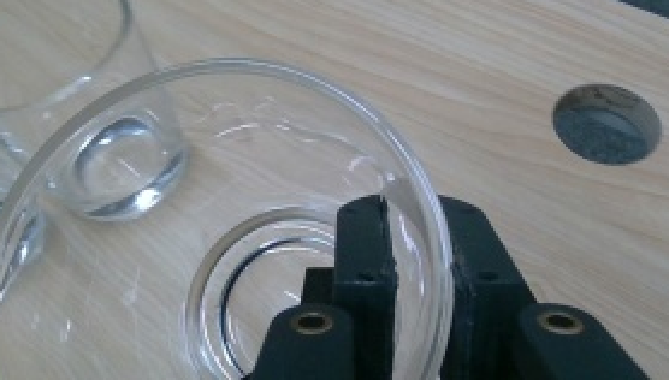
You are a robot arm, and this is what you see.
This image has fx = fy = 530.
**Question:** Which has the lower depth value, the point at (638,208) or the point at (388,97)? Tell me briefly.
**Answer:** Looks like the point at (638,208).

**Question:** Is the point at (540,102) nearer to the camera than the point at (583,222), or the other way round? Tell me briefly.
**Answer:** The point at (583,222) is closest.

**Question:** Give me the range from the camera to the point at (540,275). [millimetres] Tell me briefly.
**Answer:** Somewhere near 208 millimetres.

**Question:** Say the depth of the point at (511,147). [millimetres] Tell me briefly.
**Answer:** Estimated at 243 millimetres.

